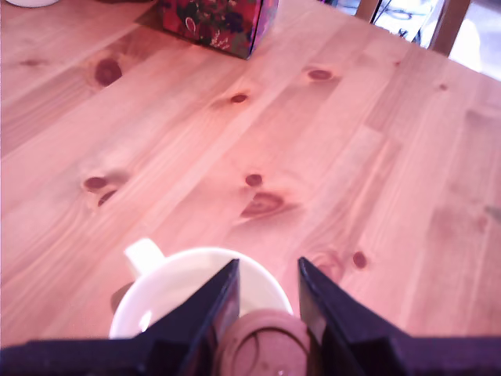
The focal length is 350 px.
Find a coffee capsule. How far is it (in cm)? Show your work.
Pixel: (263, 345)
Opposite edges: (219, 341), (310, 341)
Apparent size = 310 - 219 = 91 px
True size ≈ 2.3 cm
Distance from the camera = focal length * true size / apparent size = 350 * 2.3 / 91 = 8.8 cm
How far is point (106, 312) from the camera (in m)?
0.230
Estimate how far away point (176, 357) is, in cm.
6.4
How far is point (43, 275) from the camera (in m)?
0.238
